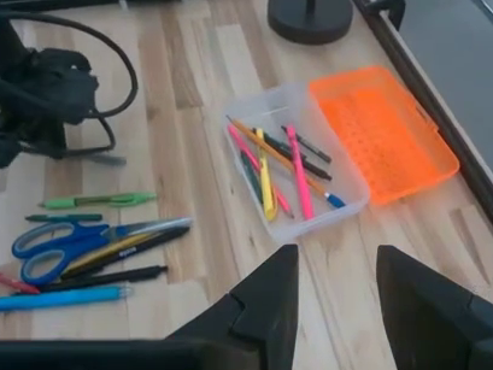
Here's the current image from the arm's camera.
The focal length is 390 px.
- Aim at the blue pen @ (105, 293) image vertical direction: down
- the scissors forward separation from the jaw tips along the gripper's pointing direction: 29 centimetres
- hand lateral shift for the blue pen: 22 centimetres to the left
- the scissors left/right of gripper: left
